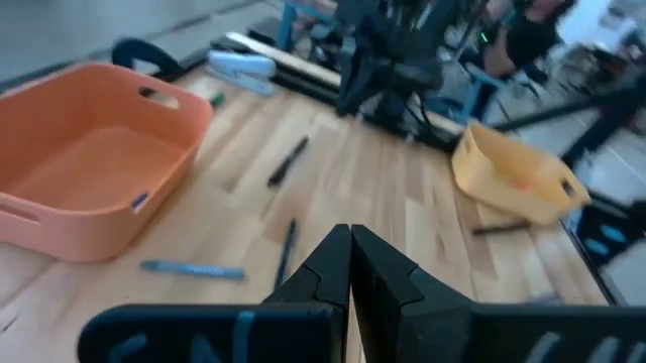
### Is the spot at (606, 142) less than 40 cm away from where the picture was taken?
no

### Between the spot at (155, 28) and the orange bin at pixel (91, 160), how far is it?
about 298.1 cm

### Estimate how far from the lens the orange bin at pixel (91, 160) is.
about 34.7 cm

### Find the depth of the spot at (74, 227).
about 22.5 cm

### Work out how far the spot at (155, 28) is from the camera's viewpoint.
about 275.3 cm

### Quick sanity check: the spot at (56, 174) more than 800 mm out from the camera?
no

